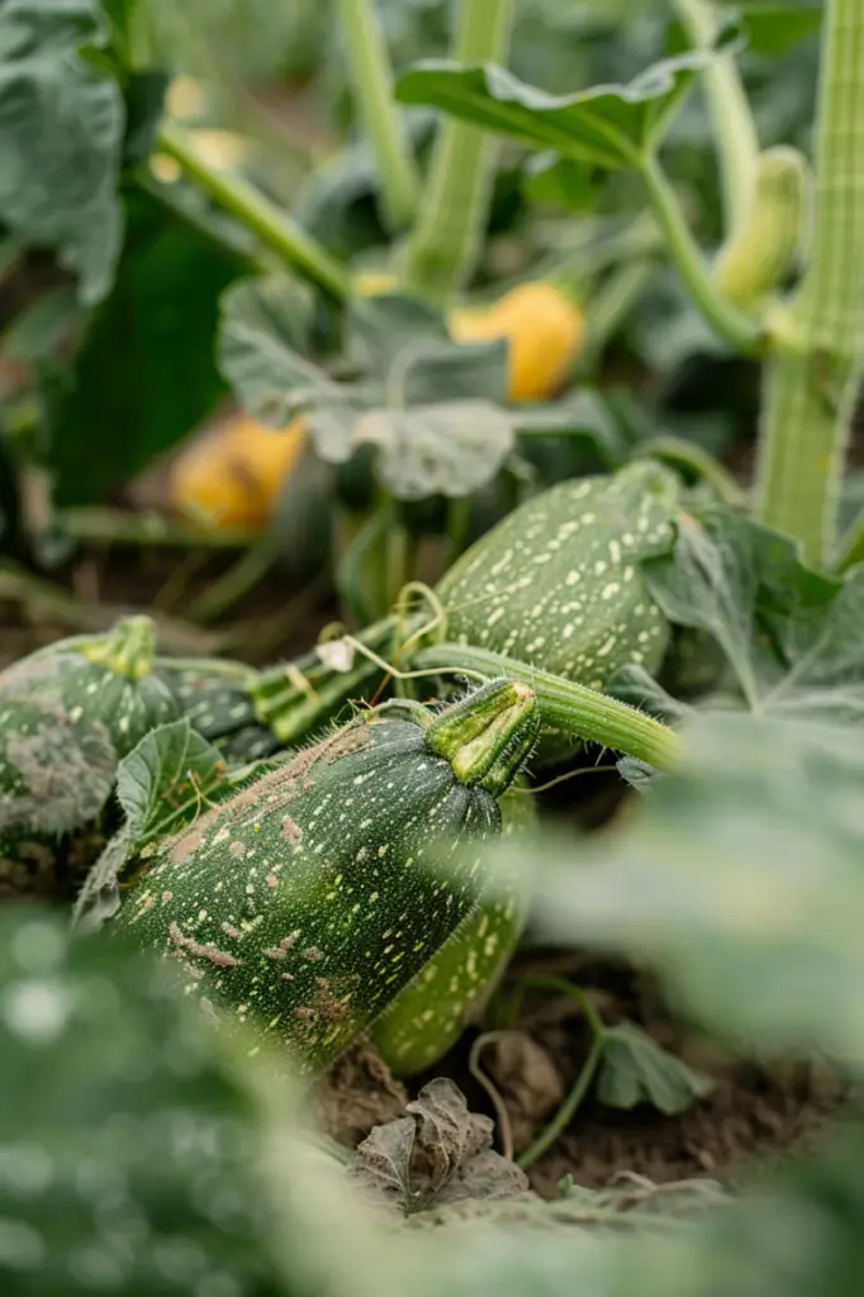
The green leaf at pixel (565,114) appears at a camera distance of 45 in.
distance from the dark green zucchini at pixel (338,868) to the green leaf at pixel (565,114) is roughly 18 in
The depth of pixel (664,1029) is 45 in.
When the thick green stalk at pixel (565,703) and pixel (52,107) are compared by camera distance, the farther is pixel (52,107).
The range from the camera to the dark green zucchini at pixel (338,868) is 37 in.
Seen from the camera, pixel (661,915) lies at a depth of 25 in.
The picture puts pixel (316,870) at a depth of 37 in.
